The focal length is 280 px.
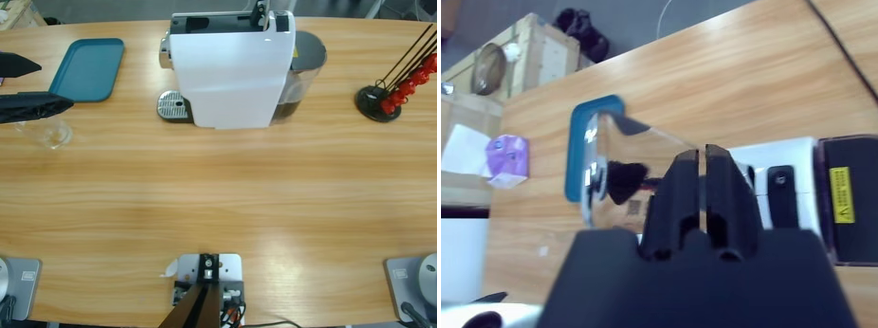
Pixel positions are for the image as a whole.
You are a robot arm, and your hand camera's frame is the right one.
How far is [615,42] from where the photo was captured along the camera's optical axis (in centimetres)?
188.6

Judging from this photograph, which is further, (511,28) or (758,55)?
(511,28)

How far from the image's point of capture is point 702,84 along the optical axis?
20.25 inches

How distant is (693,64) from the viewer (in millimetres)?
533

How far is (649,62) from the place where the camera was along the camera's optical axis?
60.3 cm

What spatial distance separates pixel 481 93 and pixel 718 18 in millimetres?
1338

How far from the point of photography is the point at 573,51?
1.51m

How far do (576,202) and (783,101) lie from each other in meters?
0.49

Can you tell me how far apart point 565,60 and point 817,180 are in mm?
1477

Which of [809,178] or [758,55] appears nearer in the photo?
[809,178]

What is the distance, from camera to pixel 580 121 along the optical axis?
0.70m

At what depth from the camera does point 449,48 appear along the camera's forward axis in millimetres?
3836

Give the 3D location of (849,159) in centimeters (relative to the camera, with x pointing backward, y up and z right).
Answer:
(-21.2, 0.4, 15.4)

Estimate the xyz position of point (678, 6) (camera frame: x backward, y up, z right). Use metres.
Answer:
(-1.613, 0.906, 0.109)

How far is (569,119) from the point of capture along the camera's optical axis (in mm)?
737

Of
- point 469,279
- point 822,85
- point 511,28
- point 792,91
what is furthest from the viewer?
point 511,28

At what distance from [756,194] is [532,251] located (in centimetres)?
68.8
